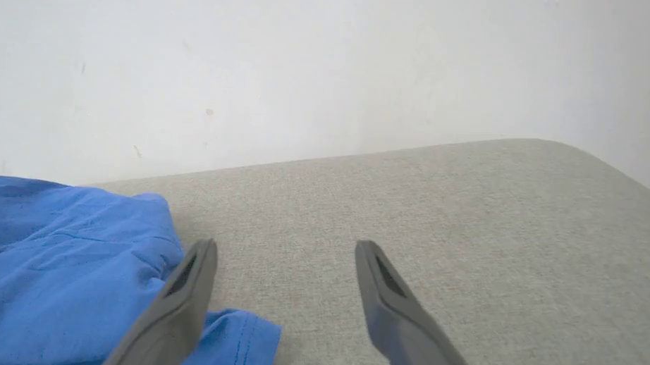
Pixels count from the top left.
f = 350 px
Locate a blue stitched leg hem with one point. x=233, y=354
